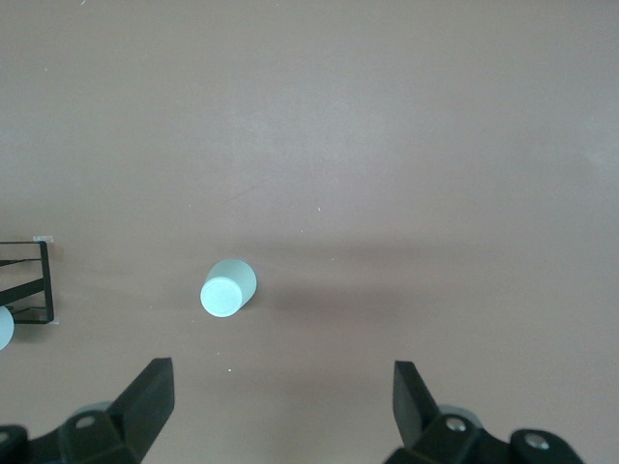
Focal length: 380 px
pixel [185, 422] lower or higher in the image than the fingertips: Lower.
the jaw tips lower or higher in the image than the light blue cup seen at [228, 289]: Lower.
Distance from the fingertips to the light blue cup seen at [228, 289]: 35.4 centimetres.
